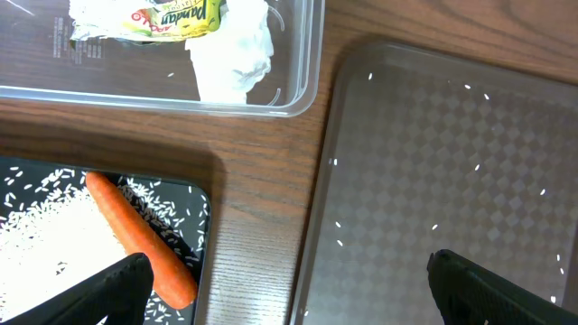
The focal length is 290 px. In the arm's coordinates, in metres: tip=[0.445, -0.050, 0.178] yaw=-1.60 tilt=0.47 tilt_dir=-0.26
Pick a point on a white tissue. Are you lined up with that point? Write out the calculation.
White tissue: pixel (231, 52)
Spot straight below the gripper: (267, 198)
Error right in the image ≈ -0.032 m
Error up in the image ≈ 0.126 m
Image right, in the arm's axes = (cos(yaw), sin(yaw)) = (cos(-1.60), sin(-1.60)) = (-0.029, -1.000)
Image up, in the arm's axes = (-sin(yaw), cos(yaw)) = (1.000, -0.029)
Move = error right × image right + error up × image up = -0.032 × (-0.029, -1.000) + 0.126 × (1.000, -0.029) = (0.127, 0.028) m
Goal = tip + move = (0.445, -0.050) + (0.127, 0.028) = (0.572, -0.022) m
Distance to move = √(0.127² + 0.028²) = 0.130 m
Lined up (within 0.02 m)? 0.130 ≥ 0.02, so no
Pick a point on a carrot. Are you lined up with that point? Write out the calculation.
Carrot: pixel (173, 285)
Spot straight below the gripper: (267, 198)
Error right in the image ≈ -0.079 m
Error up in the image ≈ -0.070 m
Image right, in the arm's axes = (cos(yaw), sin(yaw)) = (cos(-1.60), sin(-1.60)) = (-0.029, -1.000)
Image up, in the arm's axes = (-sin(yaw), cos(yaw)) = (1.000, -0.029)
Move = error right × image right + error up × image up = -0.079 × (-0.029, -1.000) + (-0.070) × (1.000, -0.029) = (-0.068, 0.081) m
Goal = tip + move = (0.445, -0.050) + (-0.068, 0.081) = (0.377, 0.031) m
Distance to move = √((-0.068)² + 0.081²) = 0.106 m
Lined up (within 0.02 m)? 0.106 ≥ 0.02, so no
